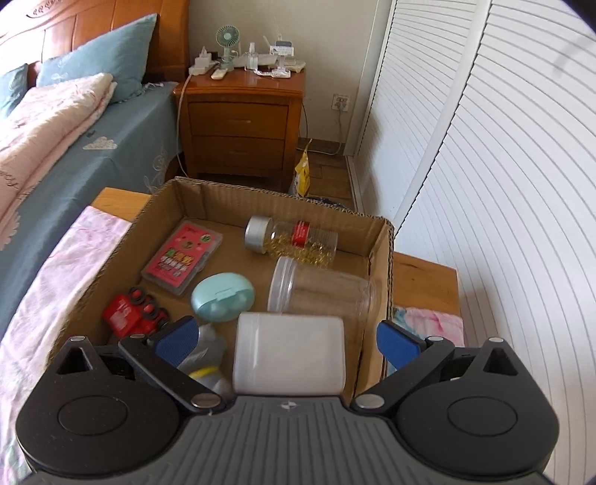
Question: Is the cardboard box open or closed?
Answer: The cardboard box is open at the top.

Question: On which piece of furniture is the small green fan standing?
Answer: On the wooden nightstand.

Question: Estimate, in the real 3D scene, the distance from the surface at column 84, row 122 to the surface at column 509, row 201. (in inches) Digits only.
Answer: 44.8

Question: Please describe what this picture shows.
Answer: A gripper with blue-tipped fingers is positioned at a cardboard box of assorted containers and a red toy, in a bedroom with a bed and a wooden nightstand.

